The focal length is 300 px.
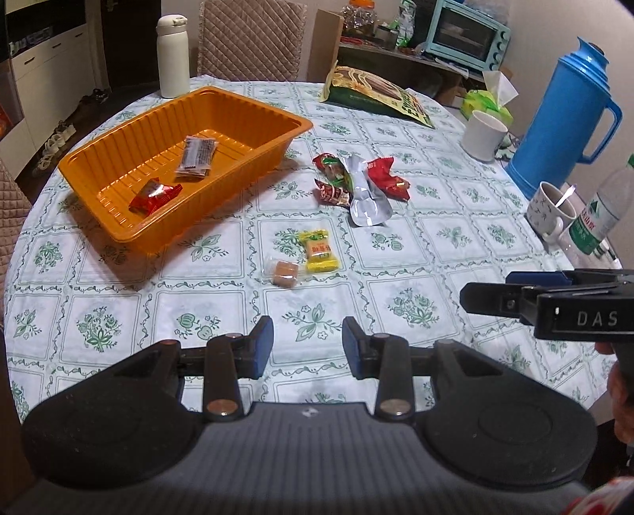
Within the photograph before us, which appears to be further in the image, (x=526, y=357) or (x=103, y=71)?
(x=103, y=71)

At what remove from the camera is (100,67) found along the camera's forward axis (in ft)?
6.571

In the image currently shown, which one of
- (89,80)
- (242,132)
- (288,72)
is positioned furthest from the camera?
(89,80)

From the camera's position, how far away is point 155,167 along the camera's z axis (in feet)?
1.183

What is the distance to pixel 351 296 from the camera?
0.273 metres

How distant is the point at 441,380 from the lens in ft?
0.245

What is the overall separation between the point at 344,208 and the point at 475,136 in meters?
0.358

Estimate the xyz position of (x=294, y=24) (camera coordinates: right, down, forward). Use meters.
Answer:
(-0.060, -0.905, 0.931)

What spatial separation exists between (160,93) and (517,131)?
1428 mm

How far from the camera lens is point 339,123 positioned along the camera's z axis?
1.659 ft

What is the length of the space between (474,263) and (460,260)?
0.022 m

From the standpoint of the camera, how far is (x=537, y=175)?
16.76 inches

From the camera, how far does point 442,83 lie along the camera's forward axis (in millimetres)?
1115

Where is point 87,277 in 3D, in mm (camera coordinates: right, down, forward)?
(-229, 28, 242)

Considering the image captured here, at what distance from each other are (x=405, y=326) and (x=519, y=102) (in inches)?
54.95

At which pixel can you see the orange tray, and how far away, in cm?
(118, 234), 20.3 cm

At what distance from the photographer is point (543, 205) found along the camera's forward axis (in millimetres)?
356

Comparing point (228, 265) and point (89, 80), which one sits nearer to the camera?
point (228, 265)
